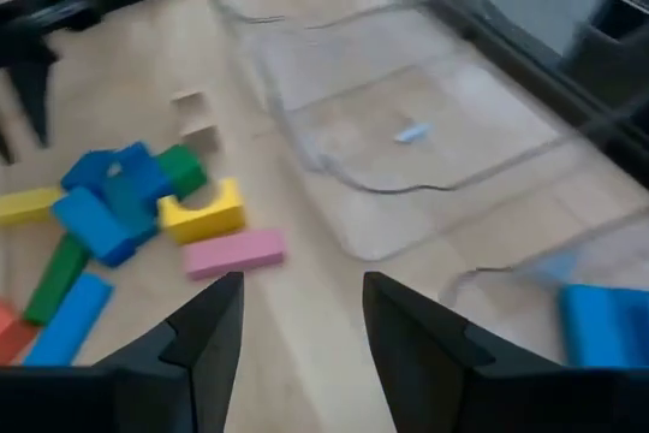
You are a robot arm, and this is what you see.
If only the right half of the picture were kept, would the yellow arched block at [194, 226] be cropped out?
yes
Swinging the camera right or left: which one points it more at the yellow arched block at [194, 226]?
left
